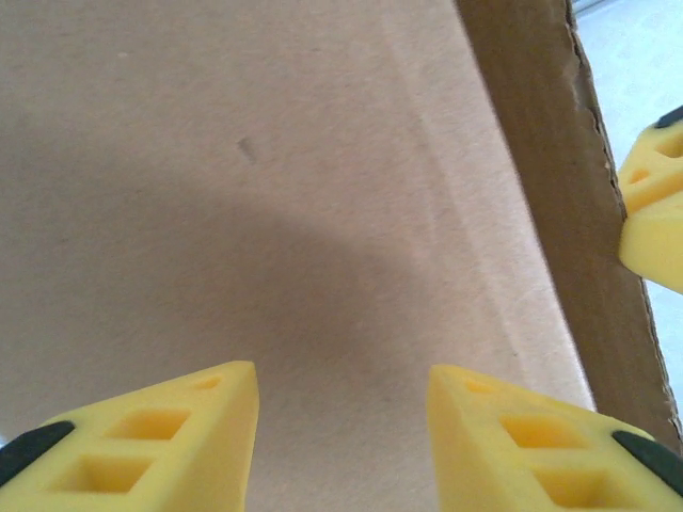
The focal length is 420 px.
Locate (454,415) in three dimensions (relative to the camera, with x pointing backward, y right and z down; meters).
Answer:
(-0.074, 0.020, 0.029)

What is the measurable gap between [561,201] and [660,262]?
0.027m

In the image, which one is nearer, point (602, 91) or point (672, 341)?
point (672, 341)

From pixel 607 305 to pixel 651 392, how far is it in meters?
0.031

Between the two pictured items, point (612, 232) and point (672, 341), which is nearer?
point (612, 232)

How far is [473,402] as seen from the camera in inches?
2.84

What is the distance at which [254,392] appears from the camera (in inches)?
3.58

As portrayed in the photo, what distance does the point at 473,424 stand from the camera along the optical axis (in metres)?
0.066

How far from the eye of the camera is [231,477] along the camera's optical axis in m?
0.076

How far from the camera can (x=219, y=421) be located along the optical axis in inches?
2.69

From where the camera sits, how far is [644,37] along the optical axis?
2.157 feet

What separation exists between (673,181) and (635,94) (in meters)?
0.715

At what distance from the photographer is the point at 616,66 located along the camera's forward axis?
0.680 meters

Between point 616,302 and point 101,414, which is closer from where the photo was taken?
point 101,414

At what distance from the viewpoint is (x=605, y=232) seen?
4.08 inches

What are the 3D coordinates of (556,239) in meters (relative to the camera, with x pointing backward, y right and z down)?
(-0.105, 0.055, -0.004)

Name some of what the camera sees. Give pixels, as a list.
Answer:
- flat panel (267, 192)

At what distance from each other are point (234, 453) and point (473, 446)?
0.043m
